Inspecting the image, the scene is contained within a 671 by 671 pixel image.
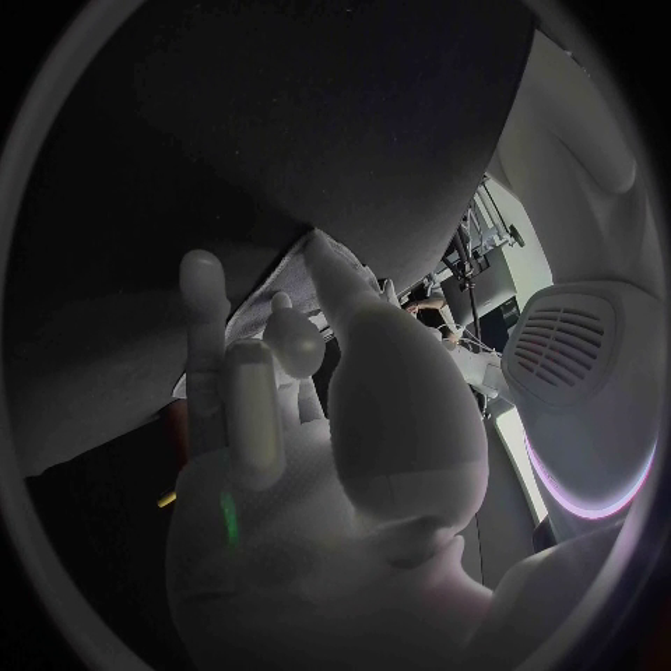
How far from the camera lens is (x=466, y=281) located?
0.708 metres

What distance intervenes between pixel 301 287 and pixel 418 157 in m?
0.111

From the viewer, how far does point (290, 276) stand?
12.4 cm

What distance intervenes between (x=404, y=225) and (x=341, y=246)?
72 mm

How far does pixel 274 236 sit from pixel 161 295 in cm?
6.2

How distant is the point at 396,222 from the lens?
0.142 metres

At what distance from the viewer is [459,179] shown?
0.111m

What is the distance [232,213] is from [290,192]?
2.4 centimetres

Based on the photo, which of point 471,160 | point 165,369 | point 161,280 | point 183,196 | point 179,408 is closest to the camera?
point 183,196

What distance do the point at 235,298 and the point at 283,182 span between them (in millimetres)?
74

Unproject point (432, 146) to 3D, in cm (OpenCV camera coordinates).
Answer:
(5.4, -8.0, 7.2)

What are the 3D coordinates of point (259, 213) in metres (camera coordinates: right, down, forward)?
(-0.029, -0.040, 0.068)

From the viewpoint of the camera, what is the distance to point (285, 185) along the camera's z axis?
0.207 feet

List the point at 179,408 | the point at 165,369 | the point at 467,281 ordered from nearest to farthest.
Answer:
the point at 165,369 < the point at 179,408 < the point at 467,281

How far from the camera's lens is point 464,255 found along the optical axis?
649mm

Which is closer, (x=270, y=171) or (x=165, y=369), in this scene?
(x=270, y=171)

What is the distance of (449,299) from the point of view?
4.068 feet

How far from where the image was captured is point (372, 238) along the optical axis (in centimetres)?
14.7

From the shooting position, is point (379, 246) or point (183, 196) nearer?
point (183, 196)

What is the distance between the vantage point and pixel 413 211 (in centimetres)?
13.5

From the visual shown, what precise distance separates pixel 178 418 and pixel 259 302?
0.840 ft

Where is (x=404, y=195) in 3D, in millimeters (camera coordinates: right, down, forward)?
(50, -75, 107)
